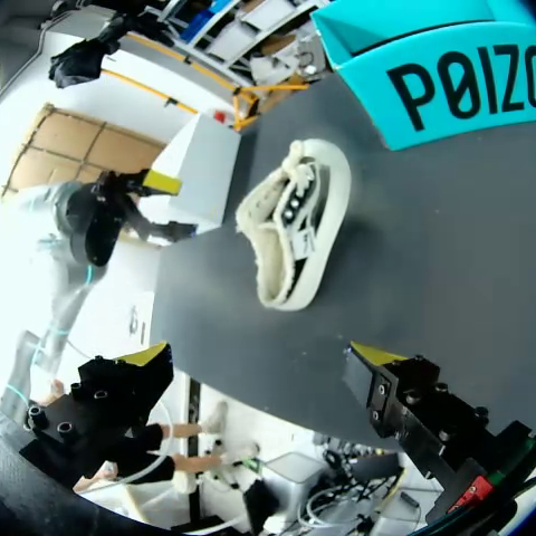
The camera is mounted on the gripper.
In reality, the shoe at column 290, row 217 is 13 centimeters wide.
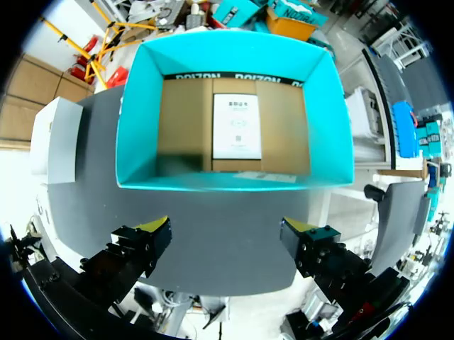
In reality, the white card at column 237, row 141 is 11 centimeters wide.
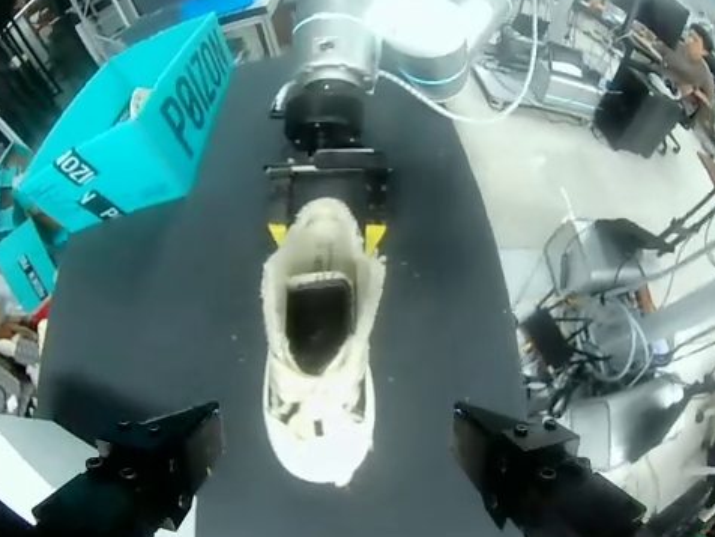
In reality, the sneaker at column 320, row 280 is 7 centimeters wide.
